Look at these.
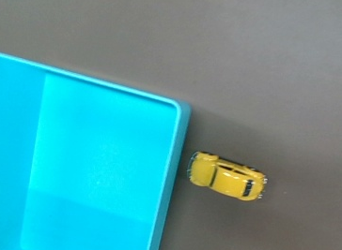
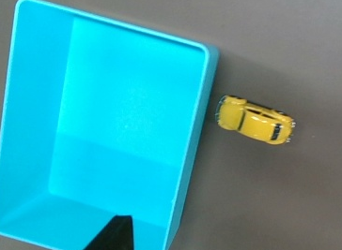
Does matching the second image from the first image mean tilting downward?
Yes.
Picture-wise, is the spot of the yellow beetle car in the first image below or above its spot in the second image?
Below.
